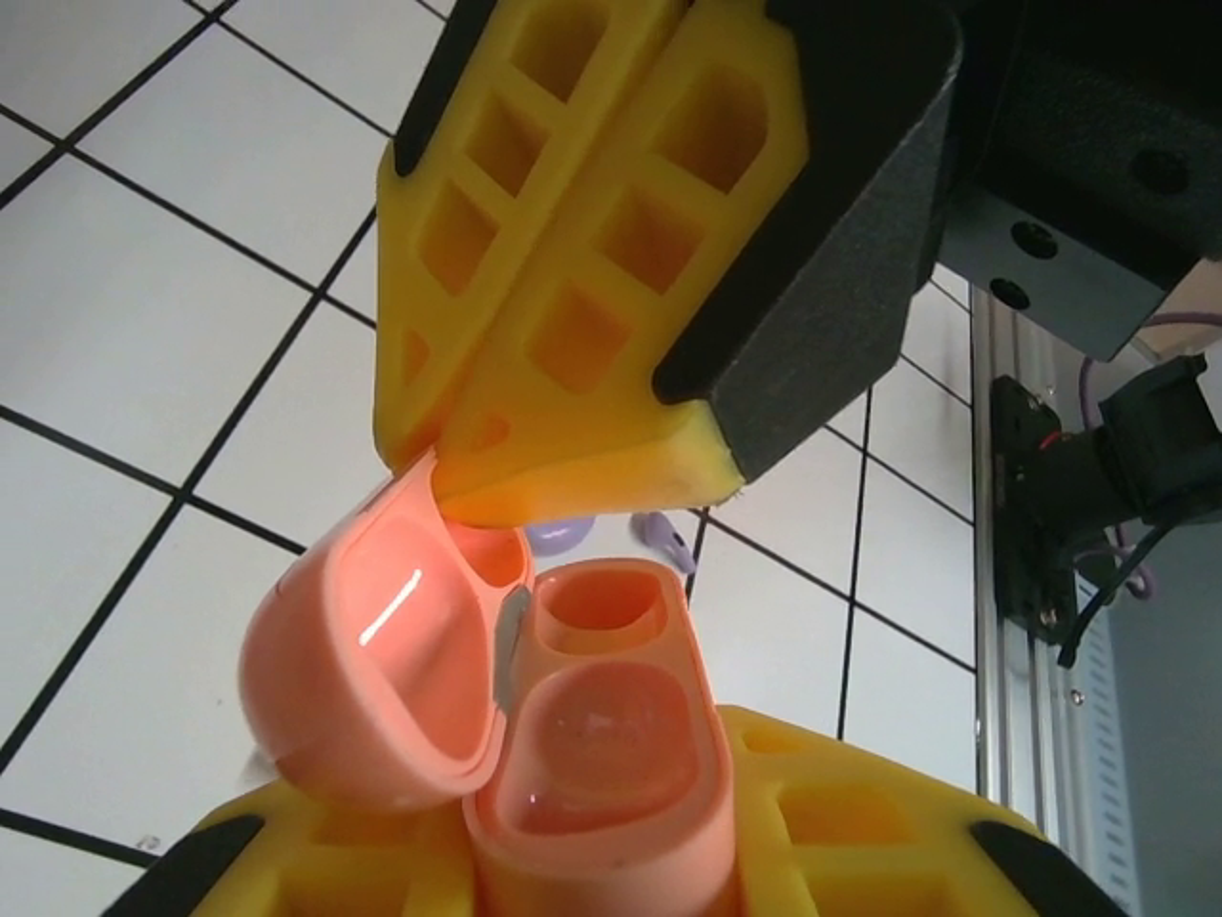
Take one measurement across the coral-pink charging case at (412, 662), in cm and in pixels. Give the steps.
True size ~ 2.4 cm
Endpoints: (296, 564), (503, 739)
Size in the image = sqrt((503 - 296)**2 + (739 - 564)**2) = 271 px
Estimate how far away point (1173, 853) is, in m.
0.463
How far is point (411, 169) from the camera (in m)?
0.090
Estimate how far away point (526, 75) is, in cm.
8.4
